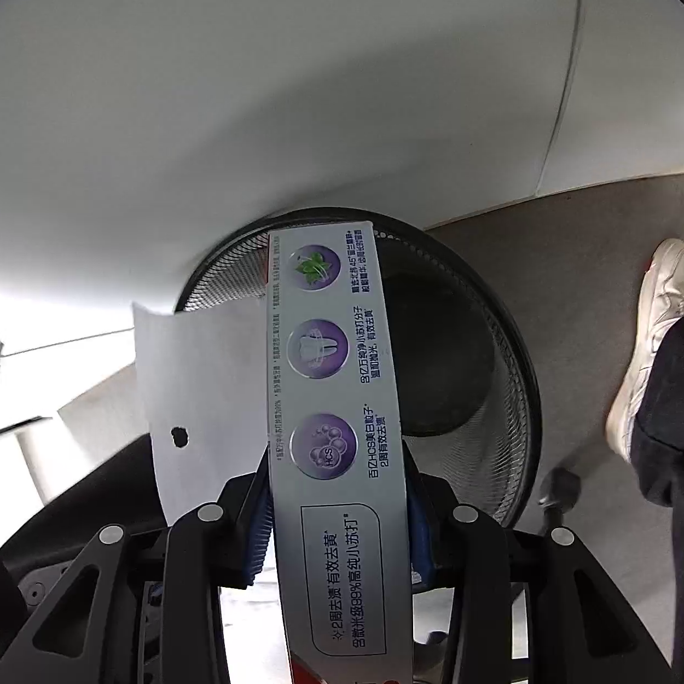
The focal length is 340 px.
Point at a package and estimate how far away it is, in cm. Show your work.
Location: (336, 474)
Edge pixels: (270, 469), (402, 460)
Size in the image = √((402 − 270)² + (469 − 460)²) = 132 px
Physical size ≈ 3.6 cm
Distance from the camera = focal length × physical size / size in the image = 340 × 3.6 / 132 = 9.3 cm
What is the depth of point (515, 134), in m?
0.168
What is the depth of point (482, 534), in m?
0.064
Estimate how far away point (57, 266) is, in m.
0.160
